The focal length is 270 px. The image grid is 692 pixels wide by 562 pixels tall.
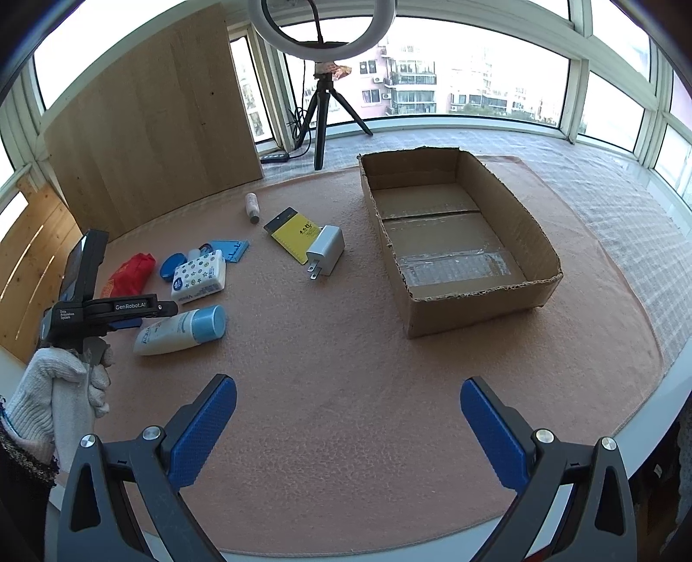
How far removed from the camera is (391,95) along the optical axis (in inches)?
20.12

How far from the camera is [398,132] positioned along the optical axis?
544mm

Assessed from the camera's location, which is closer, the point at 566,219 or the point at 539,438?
the point at 539,438

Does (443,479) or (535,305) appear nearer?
(443,479)

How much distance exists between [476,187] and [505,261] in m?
0.129

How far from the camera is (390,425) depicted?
20.4cm

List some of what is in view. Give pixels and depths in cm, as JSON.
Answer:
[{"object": "cardboard box", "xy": [459, 242], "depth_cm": 30.4}, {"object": "round blue lid", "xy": [173, 267], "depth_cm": 34.1}, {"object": "slumped red pouch", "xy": [132, 272], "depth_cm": 31.4}, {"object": "small white tube", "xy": [252, 206], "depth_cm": 38.5}, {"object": "white sunscreen bottle", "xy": [182, 331], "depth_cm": 25.7}, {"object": "yellow card", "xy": [291, 233], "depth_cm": 34.3}]

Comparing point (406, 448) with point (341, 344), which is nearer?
point (406, 448)

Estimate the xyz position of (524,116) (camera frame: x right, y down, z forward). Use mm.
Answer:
(546, -568, 535)

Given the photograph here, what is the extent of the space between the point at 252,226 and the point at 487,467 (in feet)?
1.385

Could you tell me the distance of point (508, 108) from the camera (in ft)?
1.717

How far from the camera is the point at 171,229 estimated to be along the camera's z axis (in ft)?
1.409

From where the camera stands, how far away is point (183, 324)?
257 millimetres

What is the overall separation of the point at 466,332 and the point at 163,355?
1.144ft

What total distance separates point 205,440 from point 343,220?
12.95 inches

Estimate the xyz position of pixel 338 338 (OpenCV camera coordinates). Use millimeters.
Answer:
(-8, 37, 258)

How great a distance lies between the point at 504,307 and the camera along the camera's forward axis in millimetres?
217

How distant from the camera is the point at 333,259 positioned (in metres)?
0.300
